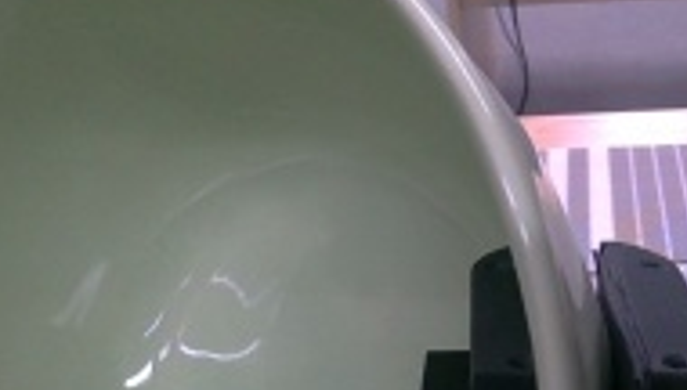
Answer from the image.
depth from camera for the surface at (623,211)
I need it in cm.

It's roughly 37.1 centimetres from the lens.

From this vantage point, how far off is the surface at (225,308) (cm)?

I'd say 16.3 centimetres.

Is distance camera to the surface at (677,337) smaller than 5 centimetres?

No.

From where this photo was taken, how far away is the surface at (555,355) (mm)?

69 millimetres or so.

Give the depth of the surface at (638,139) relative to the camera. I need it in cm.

That's 42.6 centimetres.

